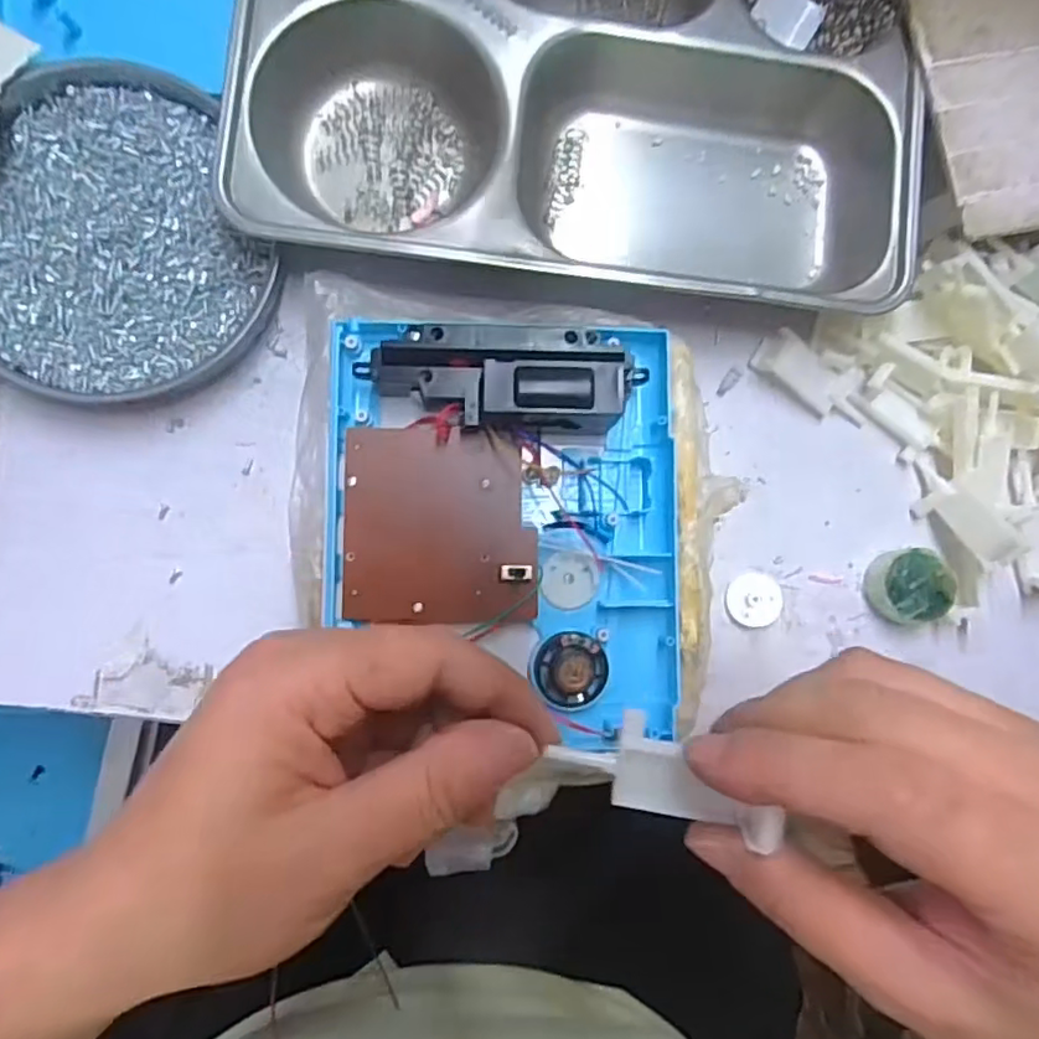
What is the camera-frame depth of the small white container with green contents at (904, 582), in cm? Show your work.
Edge pixels: (862, 587), (957, 587)
Physical span parallel to the image plane ≈ 4.2 cm
Span in pixels = 957 - 862 = 95 px
Focal length ≈ 690 px
Depth = focal length × physical span / span in pixels = 690 × 4.2 / 95 = 30.5 cm
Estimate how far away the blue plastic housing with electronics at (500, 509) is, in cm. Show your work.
Edge pixels: (571, 326), (571, 746)
Physical span parallel to the image plane ≈ 15.7 cm
Span in pixels = 746 - 326 = 420 px
Depth = focal length × physical span / span in pixels = 690 × 15.7 / 420 = 25.8 cm
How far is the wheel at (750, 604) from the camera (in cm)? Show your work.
Edge pixels: (724, 600), (783, 600)
Physical span parallel to the image plane ≈ 2.6 cm
Span in pixels = 783 - 724 = 59 px
Depth = focal length × physical span / span in pixels = 690 × 2.6 / 59 = 30.4 cm
